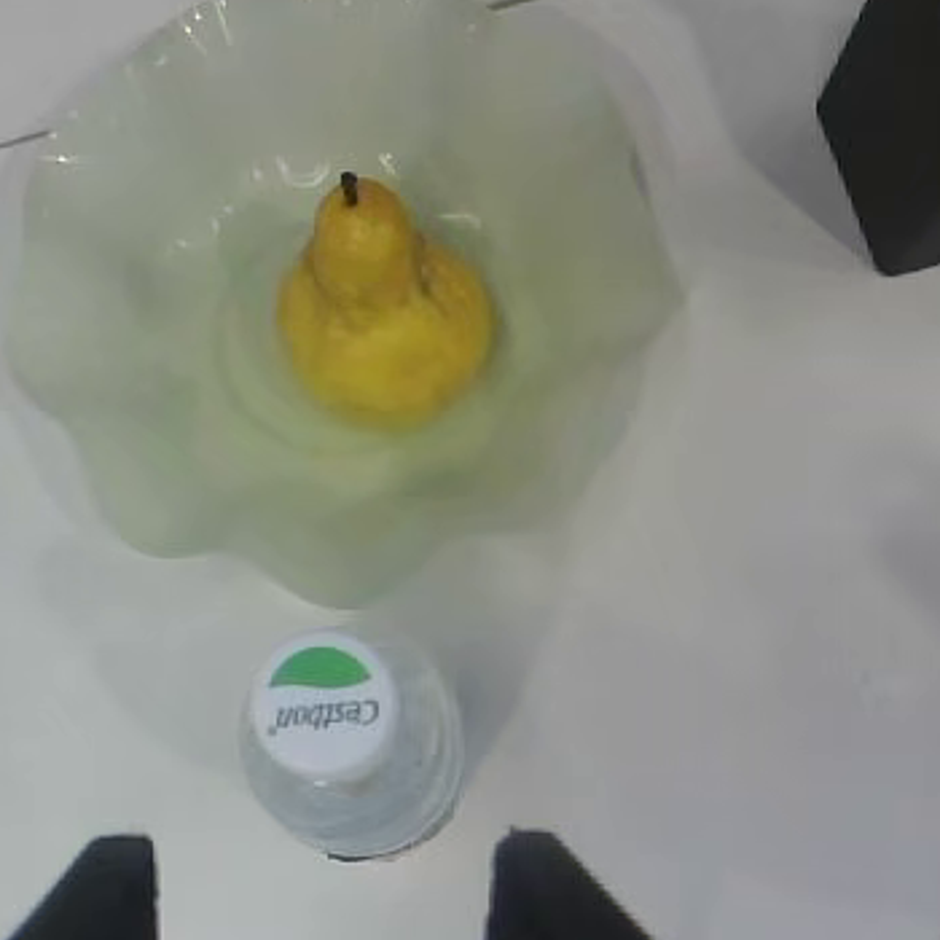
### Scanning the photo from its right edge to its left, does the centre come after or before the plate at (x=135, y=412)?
before

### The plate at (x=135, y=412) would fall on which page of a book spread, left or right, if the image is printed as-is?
left

